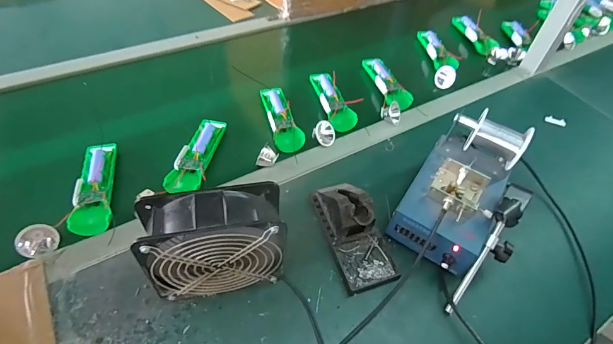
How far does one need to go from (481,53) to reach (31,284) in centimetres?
90.6

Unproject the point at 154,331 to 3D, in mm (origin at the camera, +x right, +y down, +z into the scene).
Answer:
(-171, 179, 403)

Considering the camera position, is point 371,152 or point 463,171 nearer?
point 463,171

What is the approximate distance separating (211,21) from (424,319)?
0.856m

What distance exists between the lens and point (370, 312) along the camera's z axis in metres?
0.439

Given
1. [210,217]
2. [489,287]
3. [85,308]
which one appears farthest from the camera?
[489,287]

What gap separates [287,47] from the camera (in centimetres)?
92.2

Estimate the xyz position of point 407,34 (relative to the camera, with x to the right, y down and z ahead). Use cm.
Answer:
(29.1, -39.6, 103.9)

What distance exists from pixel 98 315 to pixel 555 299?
596mm

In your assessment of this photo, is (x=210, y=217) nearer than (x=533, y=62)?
Yes

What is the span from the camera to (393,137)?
0.638 metres

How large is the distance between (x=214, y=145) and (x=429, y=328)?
40.9cm

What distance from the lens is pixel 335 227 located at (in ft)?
1.592

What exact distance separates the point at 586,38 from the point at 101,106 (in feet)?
3.499

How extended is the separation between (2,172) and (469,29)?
945mm

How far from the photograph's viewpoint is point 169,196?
1.199 feet

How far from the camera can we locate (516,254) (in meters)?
0.589

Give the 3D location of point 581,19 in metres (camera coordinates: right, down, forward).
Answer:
(0.699, -0.388, 0.912)

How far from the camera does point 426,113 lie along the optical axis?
0.676m

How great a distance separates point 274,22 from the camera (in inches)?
33.76

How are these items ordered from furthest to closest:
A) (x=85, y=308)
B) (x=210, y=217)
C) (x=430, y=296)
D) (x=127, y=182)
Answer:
(x=127, y=182) > (x=430, y=296) > (x=85, y=308) > (x=210, y=217)

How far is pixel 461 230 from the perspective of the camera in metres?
0.452

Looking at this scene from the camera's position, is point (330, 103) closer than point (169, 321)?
No
